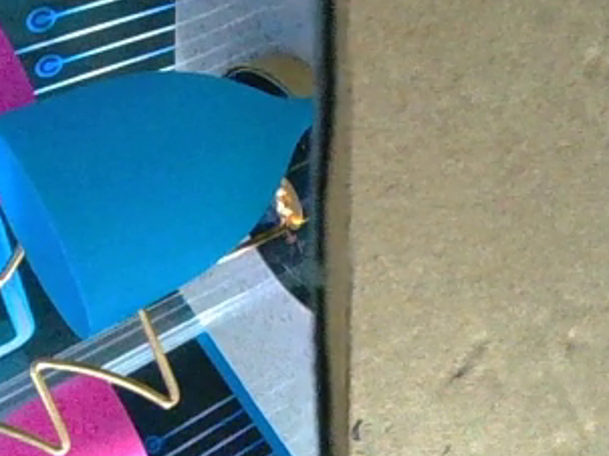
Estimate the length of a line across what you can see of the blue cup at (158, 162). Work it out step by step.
True span ≈ 7.3 cm
Opposite edges: (125, 77), (202, 272)
Apparent span = √((202 − 125)² + (272 − 77)²) = 210 px
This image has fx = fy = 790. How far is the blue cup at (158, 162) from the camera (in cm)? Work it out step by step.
Distance = focal length × true span / apparent span = 790 × 7.3 / 210 = 27.5 cm
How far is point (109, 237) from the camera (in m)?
0.246
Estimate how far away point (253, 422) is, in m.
0.808
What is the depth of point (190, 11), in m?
0.483
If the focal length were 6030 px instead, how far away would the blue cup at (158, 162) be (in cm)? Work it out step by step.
Distance = focal length × true span / apparent span = 6030 × 7.3 / 210 = 209.6 cm
